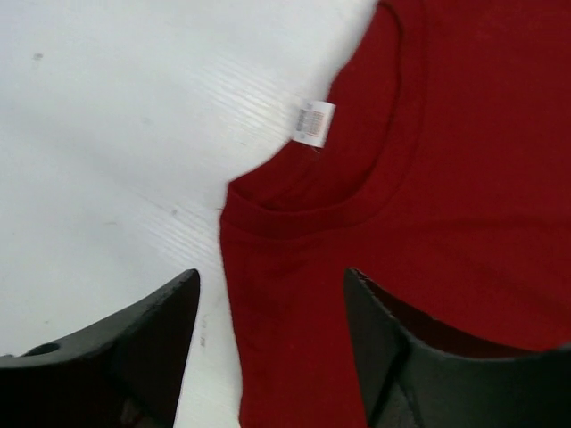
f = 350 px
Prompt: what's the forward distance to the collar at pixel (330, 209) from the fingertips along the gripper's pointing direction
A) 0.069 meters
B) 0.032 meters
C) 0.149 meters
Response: A

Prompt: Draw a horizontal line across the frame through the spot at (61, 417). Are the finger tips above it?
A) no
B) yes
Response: B

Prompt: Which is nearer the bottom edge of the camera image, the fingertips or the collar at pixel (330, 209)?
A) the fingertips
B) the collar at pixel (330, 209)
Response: A

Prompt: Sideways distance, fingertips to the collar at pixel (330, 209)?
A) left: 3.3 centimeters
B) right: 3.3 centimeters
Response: B

